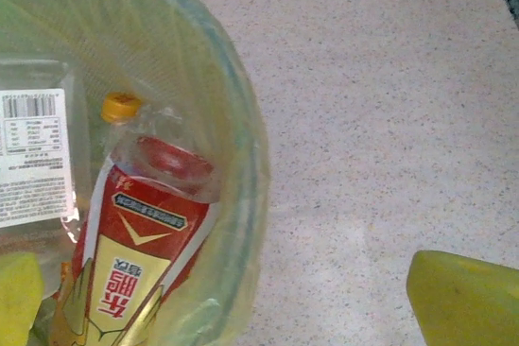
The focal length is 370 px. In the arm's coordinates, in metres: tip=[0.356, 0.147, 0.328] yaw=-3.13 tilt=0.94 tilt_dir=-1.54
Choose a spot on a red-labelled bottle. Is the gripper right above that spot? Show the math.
Red-labelled bottle: at (136, 252)
Going straight down, the gripper lands at: (226, 283)
Error right in the image ≈ -0.047 m
Error up in the image ≈ 0.021 m
Image right, in the arm's axes = (cos(yaw), sin(yaw)) = (cos(-3.13), sin(-3.13)) = (-1.000, -0.012)
Image up, in the arm's axes = (-sin(yaw), cos(yaw)) = (0.012, -1.000)
Move = error right × image right + error up × image up = -0.047 × (-1.000, -0.012) + 0.021 × (0.012, -1.000) = (0.047, -0.020) m
Target = tip + move = (0.356, 0.147) + (0.047, -0.020) = (0.403, 0.127) m
Distance to move = √(0.047² + (-0.020)²) = 0.051 m
Lined up (within 0.02 m)? 0.051 ≥ 0.02, so no
